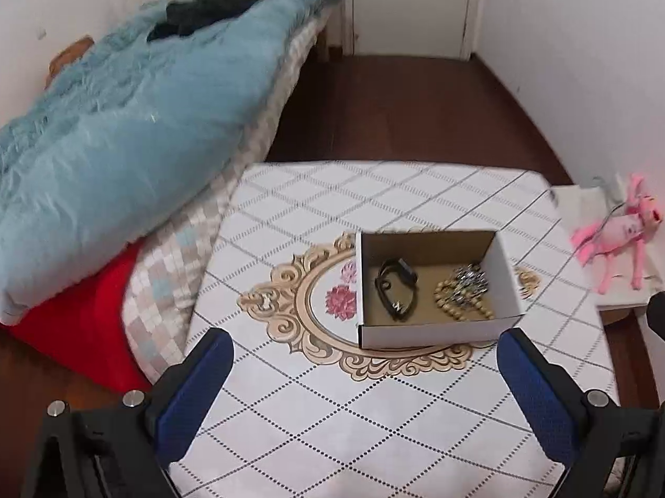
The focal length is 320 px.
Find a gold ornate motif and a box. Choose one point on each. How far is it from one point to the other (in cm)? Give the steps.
Gold ornate motif: pixel (280, 302), depth ≈ 39.3 cm
Box: pixel (434, 255), depth ≈ 41.2 cm
Offset across the image ≈ 20.6 cm
Depth offset = 41.2 − 39.3 = 1.9 cm
Straight-line distance = √(offset across the image² + depth offset²) = √(20.6² + 1.9²) = 20.7 cm
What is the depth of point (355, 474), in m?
0.266
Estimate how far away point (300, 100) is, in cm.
159.0
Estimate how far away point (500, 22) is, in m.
1.490
